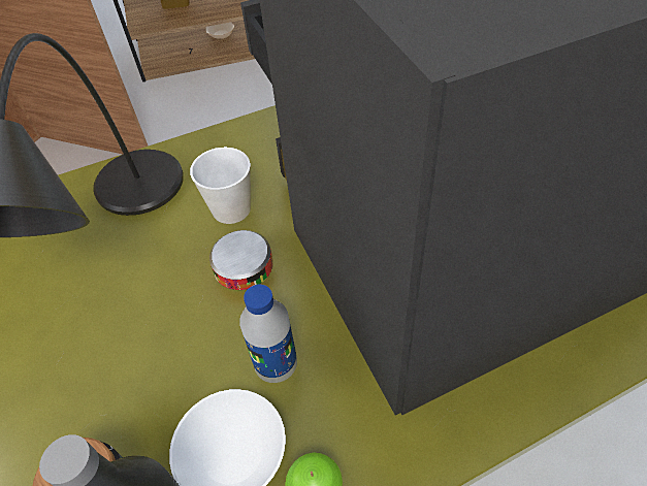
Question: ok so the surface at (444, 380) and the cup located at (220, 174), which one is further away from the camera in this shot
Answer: The cup located at (220, 174).

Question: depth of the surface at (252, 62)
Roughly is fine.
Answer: Approximately 2.30 meters.

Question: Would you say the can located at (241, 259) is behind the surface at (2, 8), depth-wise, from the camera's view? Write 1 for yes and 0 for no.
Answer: 0

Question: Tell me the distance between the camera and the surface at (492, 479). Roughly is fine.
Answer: Around 1.28 meters.

